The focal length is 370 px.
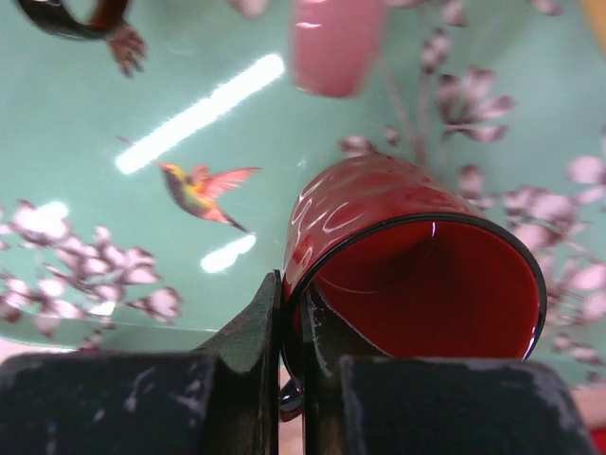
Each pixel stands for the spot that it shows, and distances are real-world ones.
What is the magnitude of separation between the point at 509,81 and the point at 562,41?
2.7 centimetres

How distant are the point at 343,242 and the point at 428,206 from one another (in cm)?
2.9

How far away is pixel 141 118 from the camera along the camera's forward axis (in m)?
0.192

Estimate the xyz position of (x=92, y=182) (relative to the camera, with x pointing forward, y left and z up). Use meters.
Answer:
(0.206, 0.118, 0.027)

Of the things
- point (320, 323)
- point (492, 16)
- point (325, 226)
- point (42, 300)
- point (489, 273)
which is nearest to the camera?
point (320, 323)

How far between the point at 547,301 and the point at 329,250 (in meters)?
0.199

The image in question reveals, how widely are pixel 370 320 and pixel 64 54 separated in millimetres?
199

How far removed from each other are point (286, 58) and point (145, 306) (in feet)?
0.572

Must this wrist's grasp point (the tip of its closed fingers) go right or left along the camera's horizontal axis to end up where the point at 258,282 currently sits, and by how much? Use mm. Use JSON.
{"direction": "left", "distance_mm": 24}

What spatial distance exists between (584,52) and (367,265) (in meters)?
0.146

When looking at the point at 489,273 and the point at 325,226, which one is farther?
the point at 489,273

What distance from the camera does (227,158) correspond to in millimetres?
200

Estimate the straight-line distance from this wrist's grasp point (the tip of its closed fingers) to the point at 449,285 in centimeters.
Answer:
7.6

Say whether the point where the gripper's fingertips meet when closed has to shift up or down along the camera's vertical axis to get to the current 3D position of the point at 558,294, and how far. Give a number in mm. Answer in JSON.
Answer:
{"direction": "down", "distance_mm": 20}

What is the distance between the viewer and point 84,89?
186 mm

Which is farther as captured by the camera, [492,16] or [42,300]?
[42,300]

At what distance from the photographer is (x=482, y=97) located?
0.185m

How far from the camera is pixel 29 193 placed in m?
0.210

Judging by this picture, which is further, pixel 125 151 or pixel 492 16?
pixel 125 151

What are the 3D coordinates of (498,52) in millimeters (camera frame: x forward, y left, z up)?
(176, -94, 86)

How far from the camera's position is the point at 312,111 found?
18.9cm

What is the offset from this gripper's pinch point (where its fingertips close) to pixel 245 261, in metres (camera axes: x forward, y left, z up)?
(0.076, 0.031, 0.002)

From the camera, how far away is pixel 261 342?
0.081 m

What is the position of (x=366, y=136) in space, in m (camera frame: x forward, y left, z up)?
(0.194, -0.033, 0.049)

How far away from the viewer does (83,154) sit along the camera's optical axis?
0.656ft

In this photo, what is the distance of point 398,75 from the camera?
0.595ft

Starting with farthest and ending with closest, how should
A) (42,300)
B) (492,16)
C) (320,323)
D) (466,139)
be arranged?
(42,300) → (466,139) → (492,16) → (320,323)
